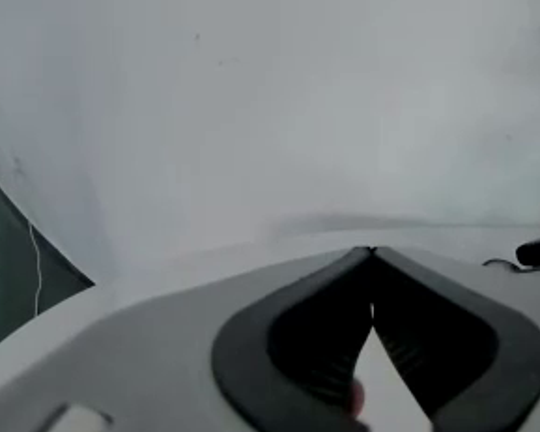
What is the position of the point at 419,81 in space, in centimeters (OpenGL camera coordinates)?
(18.2, 16.2, -28.7)

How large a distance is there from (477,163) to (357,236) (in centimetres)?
19.0

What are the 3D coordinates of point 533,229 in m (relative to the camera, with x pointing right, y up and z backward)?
(0.353, -0.049, -0.293)

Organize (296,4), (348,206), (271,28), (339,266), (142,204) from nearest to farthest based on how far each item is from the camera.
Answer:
1. (339,266)
2. (296,4)
3. (271,28)
4. (348,206)
5. (142,204)

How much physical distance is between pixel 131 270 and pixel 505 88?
1.015 meters

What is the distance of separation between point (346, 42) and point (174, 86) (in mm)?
333

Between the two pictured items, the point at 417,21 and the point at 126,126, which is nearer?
the point at 417,21

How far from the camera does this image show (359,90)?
13.10 inches

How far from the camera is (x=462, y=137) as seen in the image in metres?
0.295

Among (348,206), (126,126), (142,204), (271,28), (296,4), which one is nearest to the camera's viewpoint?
(296,4)

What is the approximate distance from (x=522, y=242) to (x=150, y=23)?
2.350 ft

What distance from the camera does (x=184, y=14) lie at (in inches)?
16.44

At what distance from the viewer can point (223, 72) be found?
0.427 metres

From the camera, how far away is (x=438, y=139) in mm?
312

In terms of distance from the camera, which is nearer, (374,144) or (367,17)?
(367,17)

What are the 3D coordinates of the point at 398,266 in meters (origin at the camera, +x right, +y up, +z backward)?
(0.042, -0.019, -0.092)

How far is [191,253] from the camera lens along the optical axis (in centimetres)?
68.8

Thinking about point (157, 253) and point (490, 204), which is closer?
point (490, 204)

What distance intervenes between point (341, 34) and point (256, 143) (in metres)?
0.218

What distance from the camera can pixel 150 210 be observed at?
0.700 metres

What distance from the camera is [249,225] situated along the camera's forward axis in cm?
55.0

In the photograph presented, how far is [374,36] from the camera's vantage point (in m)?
0.287

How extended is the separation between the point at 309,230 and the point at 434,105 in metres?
0.286
